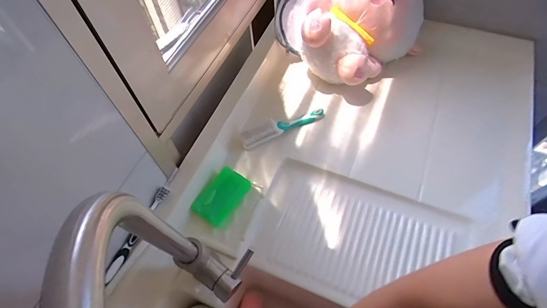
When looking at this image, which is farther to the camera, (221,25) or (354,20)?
(221,25)

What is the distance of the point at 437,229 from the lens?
22.48 inches

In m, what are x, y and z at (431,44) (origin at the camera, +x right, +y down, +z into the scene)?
(0.369, -0.256, 0.748)

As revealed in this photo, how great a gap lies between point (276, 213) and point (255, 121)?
0.201m

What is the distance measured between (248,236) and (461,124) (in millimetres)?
815

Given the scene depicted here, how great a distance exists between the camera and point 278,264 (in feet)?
1.797

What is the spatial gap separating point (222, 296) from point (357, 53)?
1.760 ft

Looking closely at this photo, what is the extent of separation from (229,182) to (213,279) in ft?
0.609

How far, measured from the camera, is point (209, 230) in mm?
573

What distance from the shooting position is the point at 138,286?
0.508 metres

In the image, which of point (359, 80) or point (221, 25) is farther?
point (221, 25)

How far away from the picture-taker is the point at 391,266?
59.3 centimetres

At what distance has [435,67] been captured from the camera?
79.6 cm

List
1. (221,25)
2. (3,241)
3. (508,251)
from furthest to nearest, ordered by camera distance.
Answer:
(221,25), (3,241), (508,251)

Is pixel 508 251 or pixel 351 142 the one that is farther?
pixel 351 142

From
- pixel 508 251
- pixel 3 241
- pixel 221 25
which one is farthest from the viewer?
pixel 221 25

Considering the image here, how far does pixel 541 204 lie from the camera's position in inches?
37.52

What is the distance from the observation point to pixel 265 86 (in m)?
0.728

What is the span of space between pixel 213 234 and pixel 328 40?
0.450 m

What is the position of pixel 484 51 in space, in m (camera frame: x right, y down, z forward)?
(0.524, -0.254, 0.797)

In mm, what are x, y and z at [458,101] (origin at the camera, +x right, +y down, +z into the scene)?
(536, -151, 926)

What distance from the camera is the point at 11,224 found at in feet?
2.038

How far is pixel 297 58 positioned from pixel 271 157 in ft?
0.919
